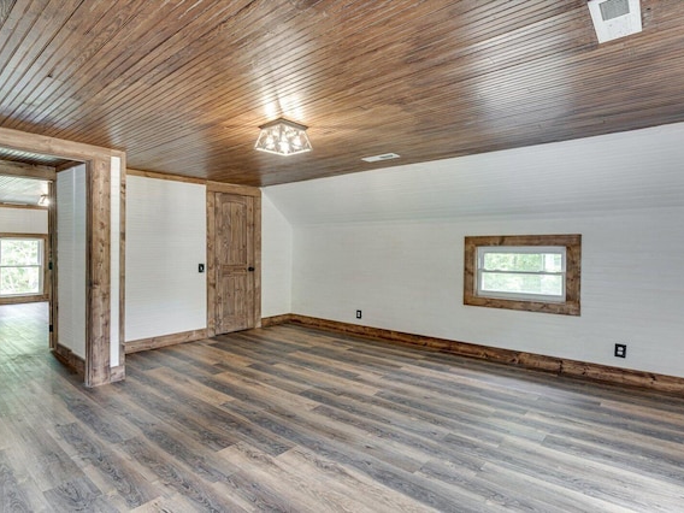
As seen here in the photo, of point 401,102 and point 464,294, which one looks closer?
point 401,102

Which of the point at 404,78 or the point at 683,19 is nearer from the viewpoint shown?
the point at 683,19

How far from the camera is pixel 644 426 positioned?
293 cm

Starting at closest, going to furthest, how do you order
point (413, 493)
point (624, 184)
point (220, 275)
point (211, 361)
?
1. point (413, 493)
2. point (624, 184)
3. point (211, 361)
4. point (220, 275)

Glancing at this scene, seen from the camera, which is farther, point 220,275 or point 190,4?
point 220,275

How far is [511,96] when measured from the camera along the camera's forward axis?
2.55 m

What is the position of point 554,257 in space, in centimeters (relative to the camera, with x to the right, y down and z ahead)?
(246, 1, 444)

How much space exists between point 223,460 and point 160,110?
248 cm

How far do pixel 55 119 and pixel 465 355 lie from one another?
486 centimetres

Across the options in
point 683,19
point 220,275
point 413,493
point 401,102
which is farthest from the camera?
point 220,275

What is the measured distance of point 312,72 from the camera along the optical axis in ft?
7.45

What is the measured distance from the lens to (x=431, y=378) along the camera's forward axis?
160 inches

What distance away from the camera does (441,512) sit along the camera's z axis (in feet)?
6.58

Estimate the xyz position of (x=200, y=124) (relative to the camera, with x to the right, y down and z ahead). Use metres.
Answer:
(-1.16, -1.08, 3.24)

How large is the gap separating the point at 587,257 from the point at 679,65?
2.47 meters

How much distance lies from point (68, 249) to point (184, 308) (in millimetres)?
1590

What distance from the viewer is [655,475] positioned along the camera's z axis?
2296mm

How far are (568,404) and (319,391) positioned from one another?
2.23 m

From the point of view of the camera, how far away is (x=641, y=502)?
6.72 feet

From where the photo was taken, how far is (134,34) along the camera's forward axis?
1.91 meters

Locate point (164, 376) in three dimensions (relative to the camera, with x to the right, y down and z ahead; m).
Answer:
(-1.87, 1.26, 4.18)

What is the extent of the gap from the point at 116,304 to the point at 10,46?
8.63 ft

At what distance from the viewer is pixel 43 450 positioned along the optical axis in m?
2.65
